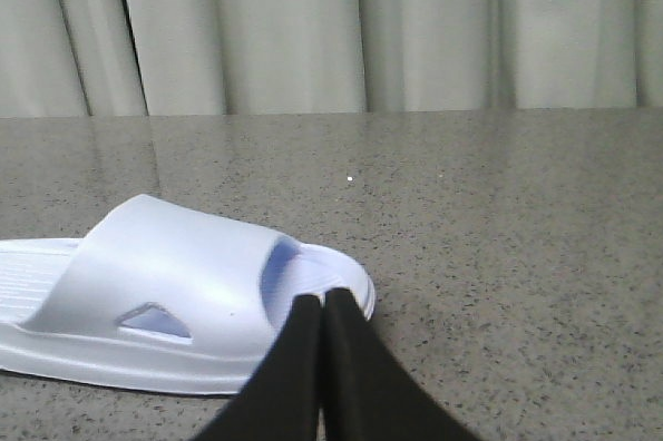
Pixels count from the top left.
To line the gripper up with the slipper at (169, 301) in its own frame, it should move 62 mm left and 52 mm down.
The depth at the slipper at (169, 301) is 222 mm.
